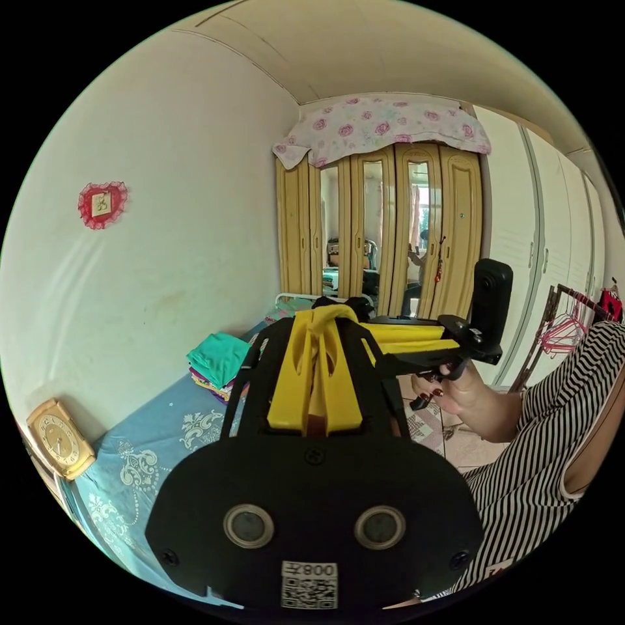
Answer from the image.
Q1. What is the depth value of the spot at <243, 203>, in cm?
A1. 132.5

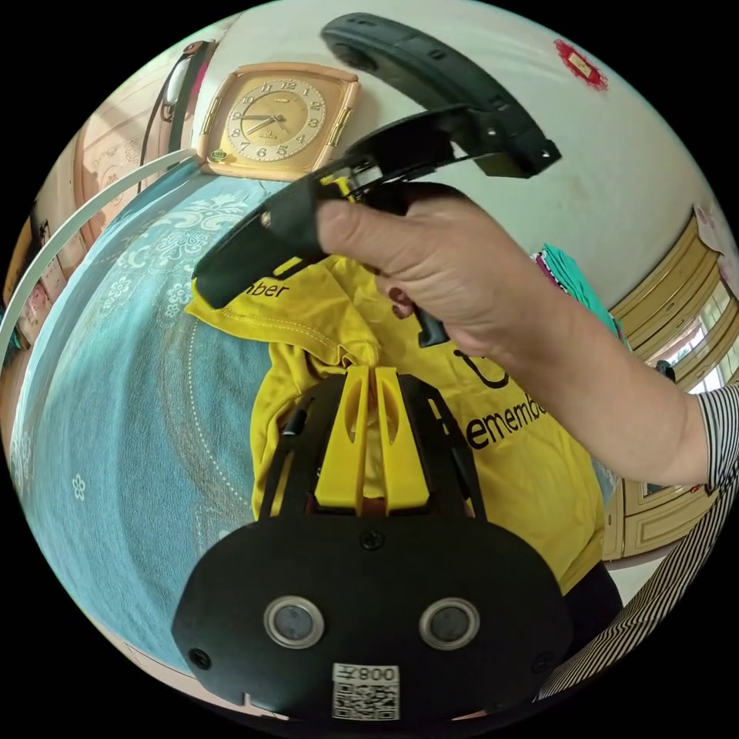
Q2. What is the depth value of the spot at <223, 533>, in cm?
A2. 11.9

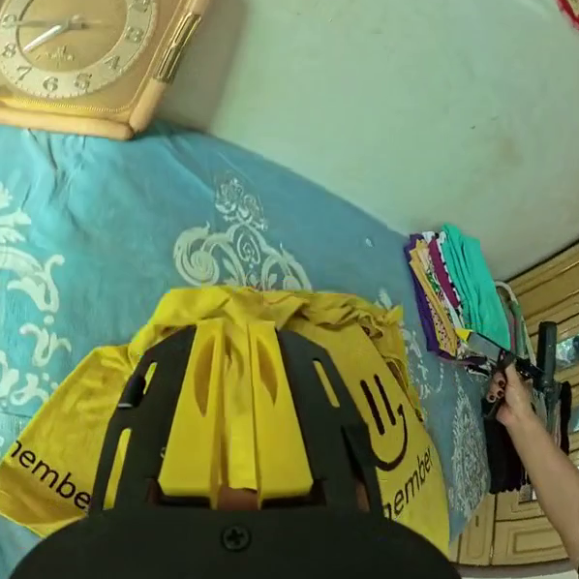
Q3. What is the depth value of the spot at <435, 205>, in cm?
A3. 95.7

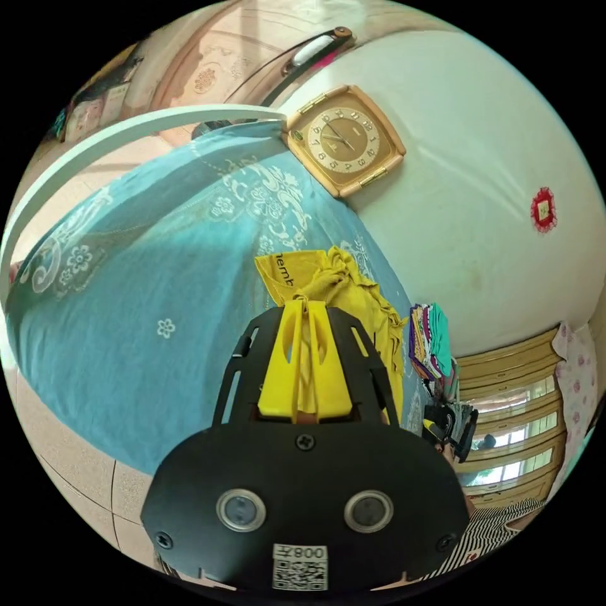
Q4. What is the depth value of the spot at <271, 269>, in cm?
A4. 37.0

